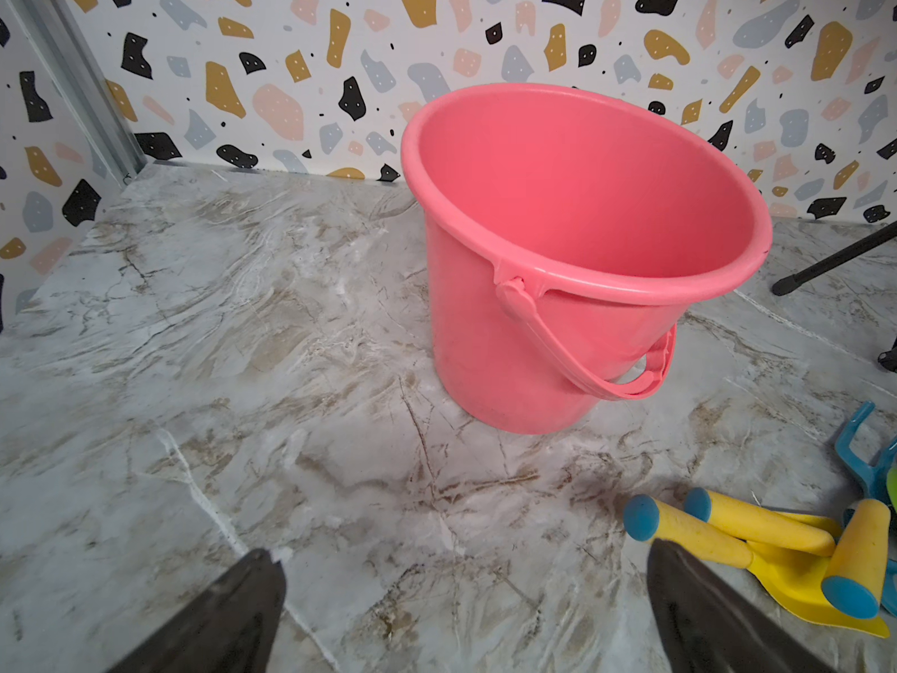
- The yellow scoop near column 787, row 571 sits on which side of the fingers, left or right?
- The answer is right.
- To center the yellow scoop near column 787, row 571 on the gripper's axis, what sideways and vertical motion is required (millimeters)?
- Move the gripper 228 millimeters to the right and 161 millimeters down.
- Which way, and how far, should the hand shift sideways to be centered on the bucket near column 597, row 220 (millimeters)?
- About 112 millimeters to the right, I think.
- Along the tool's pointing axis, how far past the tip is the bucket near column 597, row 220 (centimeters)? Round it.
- The bucket near column 597, row 220: 27 centimeters.
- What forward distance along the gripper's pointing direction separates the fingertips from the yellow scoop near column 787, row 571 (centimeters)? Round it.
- 11 centimeters more.
